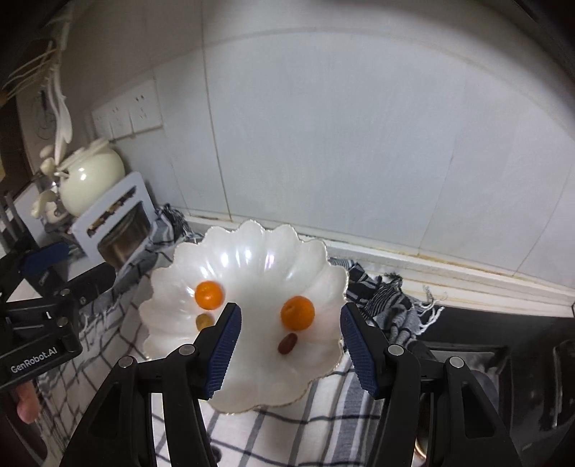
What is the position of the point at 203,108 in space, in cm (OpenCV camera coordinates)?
(-12.7, -20.3, 26.1)

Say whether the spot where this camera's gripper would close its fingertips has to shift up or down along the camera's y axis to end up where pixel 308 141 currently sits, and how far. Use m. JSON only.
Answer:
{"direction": "up", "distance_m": 0.174}

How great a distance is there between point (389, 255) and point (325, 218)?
124 millimetres

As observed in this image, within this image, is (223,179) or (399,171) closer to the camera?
(399,171)

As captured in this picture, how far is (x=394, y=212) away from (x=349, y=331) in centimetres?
24.9

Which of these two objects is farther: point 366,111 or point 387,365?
point 366,111

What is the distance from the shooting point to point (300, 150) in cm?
27.7

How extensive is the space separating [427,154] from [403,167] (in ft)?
0.126

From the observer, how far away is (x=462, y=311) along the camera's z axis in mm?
287

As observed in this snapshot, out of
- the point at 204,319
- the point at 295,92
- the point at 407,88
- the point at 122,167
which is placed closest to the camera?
the point at 407,88

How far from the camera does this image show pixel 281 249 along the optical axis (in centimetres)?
35.6

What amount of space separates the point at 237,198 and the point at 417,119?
0.301 meters

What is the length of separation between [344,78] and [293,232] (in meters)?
0.237

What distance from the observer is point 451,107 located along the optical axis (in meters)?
0.167

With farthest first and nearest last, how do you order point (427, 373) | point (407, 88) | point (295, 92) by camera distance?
point (295, 92) > point (407, 88) > point (427, 373)

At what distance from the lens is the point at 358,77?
0.187 metres

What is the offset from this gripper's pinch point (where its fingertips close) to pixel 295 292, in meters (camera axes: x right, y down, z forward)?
(0.006, 0.033, 0.205)

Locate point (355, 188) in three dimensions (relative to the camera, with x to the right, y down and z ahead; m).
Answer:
(0.089, -0.082, 0.291)

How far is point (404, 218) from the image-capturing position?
0.298 metres

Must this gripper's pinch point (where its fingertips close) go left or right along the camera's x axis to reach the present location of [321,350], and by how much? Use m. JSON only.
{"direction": "right", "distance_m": 0.036}

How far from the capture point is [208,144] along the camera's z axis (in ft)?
0.998

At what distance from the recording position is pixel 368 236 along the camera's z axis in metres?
0.341

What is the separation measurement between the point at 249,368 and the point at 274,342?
0.050 m

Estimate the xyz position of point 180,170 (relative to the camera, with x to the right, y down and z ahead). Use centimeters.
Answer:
(-20.3, -14.1, 35.5)

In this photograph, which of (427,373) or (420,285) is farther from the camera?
(420,285)

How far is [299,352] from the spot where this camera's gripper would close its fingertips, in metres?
0.164

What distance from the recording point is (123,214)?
1.080 feet
